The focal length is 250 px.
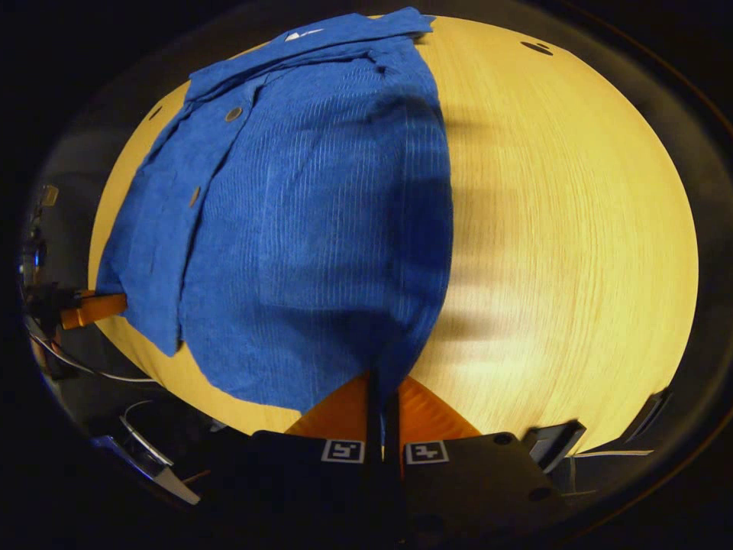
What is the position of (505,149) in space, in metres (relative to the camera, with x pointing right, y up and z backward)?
(0.095, 0.099, -0.128)

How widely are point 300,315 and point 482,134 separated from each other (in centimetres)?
18.6

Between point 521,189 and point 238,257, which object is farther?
point 238,257

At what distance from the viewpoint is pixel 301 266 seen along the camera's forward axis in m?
0.14

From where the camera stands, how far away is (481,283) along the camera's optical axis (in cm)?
13.0

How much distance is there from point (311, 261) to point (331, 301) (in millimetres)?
29

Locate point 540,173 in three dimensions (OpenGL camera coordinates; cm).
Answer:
(11.7, 7.9, -12.1)

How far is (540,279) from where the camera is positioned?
0.12 m

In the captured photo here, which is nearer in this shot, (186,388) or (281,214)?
(281,214)

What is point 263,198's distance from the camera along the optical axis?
15.4cm

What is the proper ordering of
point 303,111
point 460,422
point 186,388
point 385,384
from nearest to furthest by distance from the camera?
point 460,422
point 385,384
point 303,111
point 186,388

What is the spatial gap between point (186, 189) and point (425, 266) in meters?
0.23

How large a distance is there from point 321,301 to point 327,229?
0.05 m

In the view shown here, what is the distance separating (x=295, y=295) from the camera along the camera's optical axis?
0.476 ft

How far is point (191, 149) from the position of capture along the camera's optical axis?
0.18m

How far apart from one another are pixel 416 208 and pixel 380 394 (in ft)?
0.38

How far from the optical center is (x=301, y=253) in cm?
14.5

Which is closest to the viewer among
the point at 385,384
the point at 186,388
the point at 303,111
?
the point at 385,384

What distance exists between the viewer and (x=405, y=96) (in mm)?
130

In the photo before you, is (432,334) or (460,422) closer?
(460,422)

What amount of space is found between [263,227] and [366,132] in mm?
101

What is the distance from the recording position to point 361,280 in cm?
13.8

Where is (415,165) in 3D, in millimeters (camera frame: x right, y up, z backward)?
(29, 73, -129)
